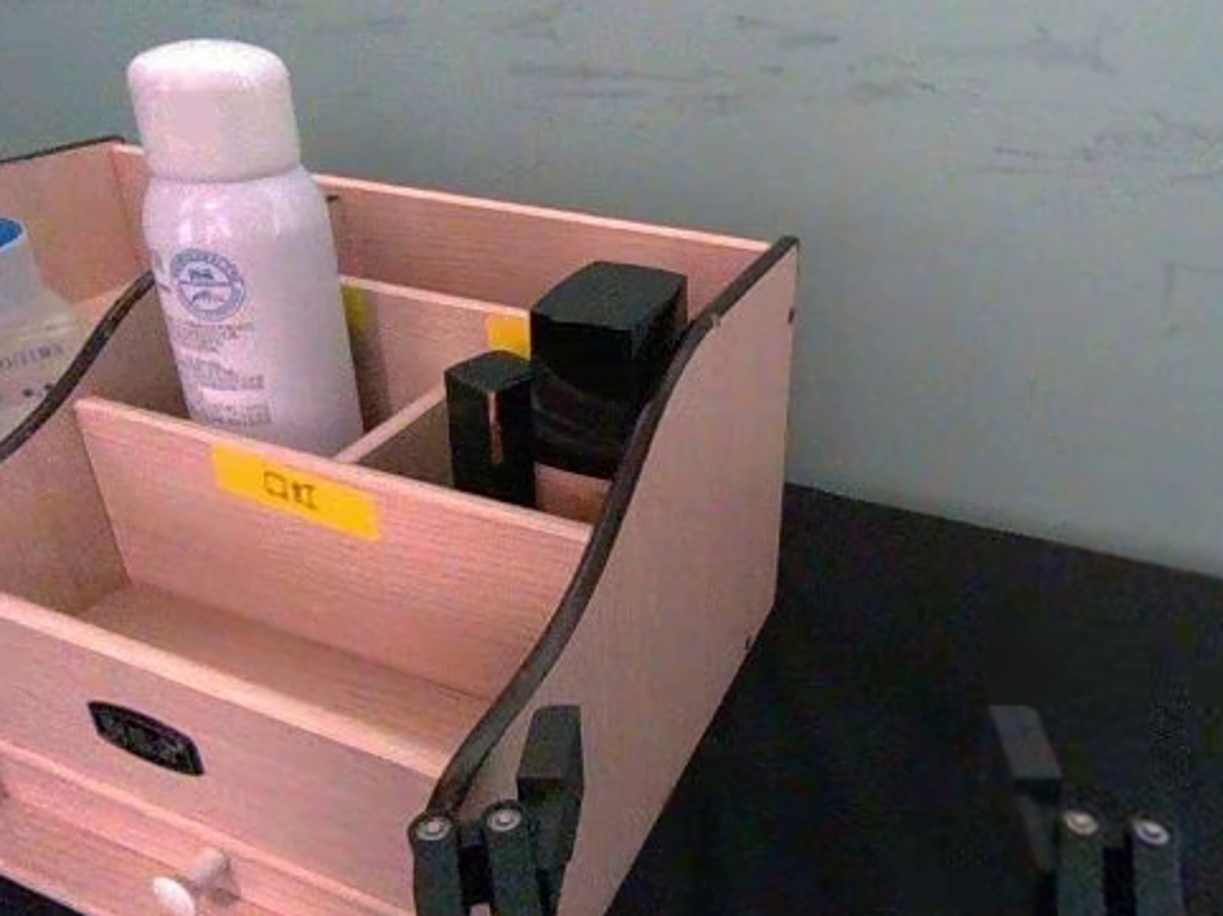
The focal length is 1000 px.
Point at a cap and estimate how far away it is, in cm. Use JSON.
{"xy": [216, 117], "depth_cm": 23.2}
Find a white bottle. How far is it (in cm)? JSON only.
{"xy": [239, 229], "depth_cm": 24.2}
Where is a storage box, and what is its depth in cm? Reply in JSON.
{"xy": [255, 650], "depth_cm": 27.0}
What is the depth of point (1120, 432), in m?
0.389
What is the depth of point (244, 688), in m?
0.194
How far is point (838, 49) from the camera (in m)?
0.360
